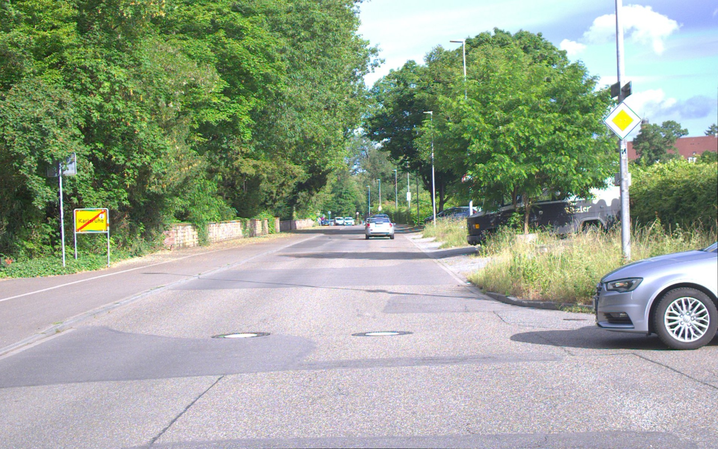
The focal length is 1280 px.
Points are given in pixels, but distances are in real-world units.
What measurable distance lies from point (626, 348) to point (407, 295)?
404 inches

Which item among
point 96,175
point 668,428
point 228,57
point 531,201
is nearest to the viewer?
point 668,428

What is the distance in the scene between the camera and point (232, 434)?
27.7 ft

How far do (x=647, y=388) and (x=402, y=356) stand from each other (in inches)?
146

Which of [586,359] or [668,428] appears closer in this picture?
[668,428]

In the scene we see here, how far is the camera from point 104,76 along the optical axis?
142 ft

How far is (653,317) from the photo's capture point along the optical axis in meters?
12.7

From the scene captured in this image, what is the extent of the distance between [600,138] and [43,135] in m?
17.2

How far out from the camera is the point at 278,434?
8.41 meters

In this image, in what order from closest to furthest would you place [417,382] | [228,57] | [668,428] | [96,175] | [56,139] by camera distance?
[668,428]
[417,382]
[56,139]
[96,175]
[228,57]

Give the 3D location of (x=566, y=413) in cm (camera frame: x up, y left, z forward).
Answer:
(-133, -145, 885)

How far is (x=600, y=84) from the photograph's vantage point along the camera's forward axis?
39.3 meters

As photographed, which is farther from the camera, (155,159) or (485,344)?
(155,159)

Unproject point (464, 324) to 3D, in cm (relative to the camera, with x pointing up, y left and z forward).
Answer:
(-141, -147, 1747)

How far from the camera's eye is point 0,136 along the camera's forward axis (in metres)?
38.4

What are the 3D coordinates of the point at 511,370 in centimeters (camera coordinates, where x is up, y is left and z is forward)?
(-133, -137, 1136)

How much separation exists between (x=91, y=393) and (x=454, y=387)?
3.16 metres

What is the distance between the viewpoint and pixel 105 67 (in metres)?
38.0

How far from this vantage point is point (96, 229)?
142 ft

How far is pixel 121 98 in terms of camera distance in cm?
4439

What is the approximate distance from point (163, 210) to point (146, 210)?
187 inches

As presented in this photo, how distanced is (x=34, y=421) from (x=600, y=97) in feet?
102

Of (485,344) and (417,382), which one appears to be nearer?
(417,382)
